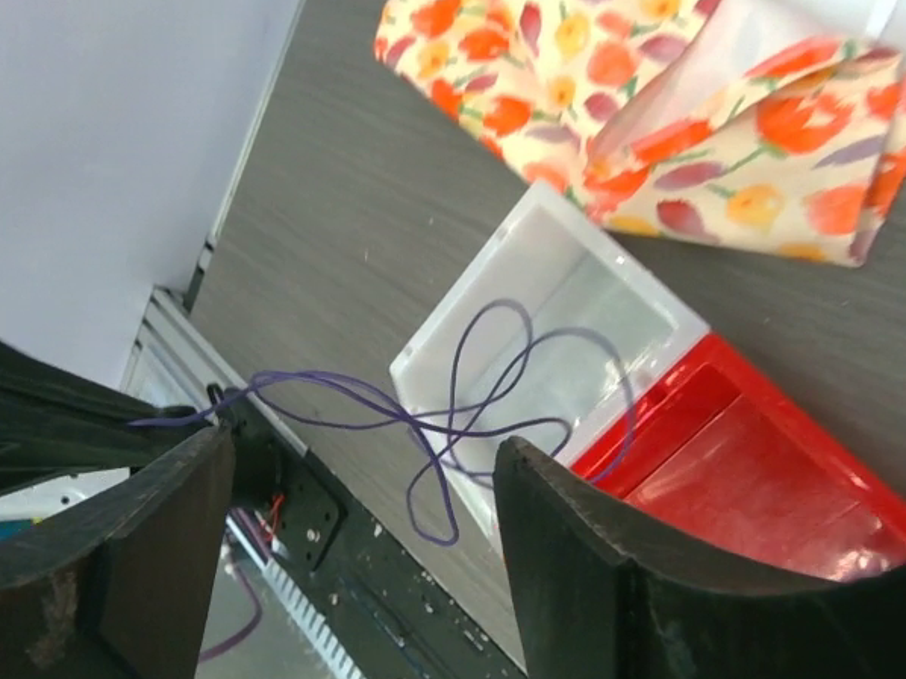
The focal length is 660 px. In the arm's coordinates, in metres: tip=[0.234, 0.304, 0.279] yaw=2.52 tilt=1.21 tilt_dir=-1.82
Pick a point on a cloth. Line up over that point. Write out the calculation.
Cloth: pixel (718, 115)
Going straight down, the gripper lands at: (721, 469)
Error right in the image ≈ 0.023 m
Error up in the image ≈ 0.181 m
Image right, in the arm's axes = (cos(yaw), sin(yaw)) = (cos(2.52), sin(2.52)) = (-0.813, 0.582)
Image up, in the arm's axes = (-sin(yaw), cos(yaw)) = (-0.582, -0.813)
Move = error right × image right + error up × image up = 0.023 × (-0.813, 0.582) + 0.181 × (-0.582, -0.813) = (-0.124, -0.134) m
Goal = tip + move = (0.234, 0.304) + (-0.124, -0.134) = (0.110, 0.170) m
Distance to move = √((-0.124)² + (-0.134)²) = 0.183 m
Lined up before moving (within 0.02 m)? 0.183 ≥ 0.02, so no
